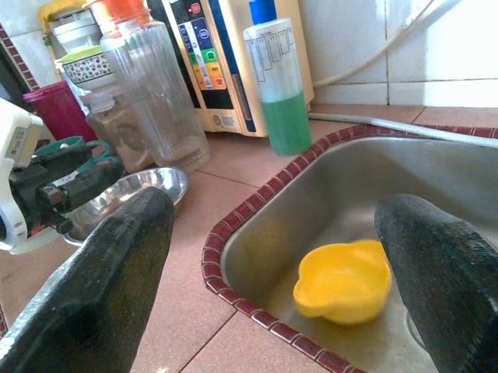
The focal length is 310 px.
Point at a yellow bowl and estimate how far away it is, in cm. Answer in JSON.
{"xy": [343, 282], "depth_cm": 38.2}
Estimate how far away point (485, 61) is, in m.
0.391
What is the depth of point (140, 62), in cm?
40.7
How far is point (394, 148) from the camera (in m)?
0.431
